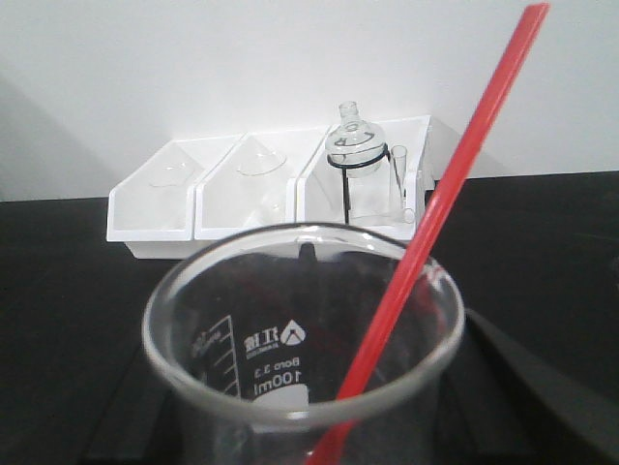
Q: For this image, determine the depth of the spot at [496, 186].
1) 714 mm
2) 1971 mm
3) 1002 mm
4) 1405 mm
A: 1
Q: The spot at [391, 422] — depth?
1) 159 mm
2) 37 mm
3) 76 mm
4) 330 mm
A: 3
Q: what is the distance from camera to the spot at [29, 163] minus the distance to the spot at [522, 387]
1) 612 mm
2) 1492 mm
3) 2329 mm
4) 956 mm
A: 4
Q: Give me the range from the camera to the spot at [567, 413].
1) 34 mm
2) 67 mm
A: 2
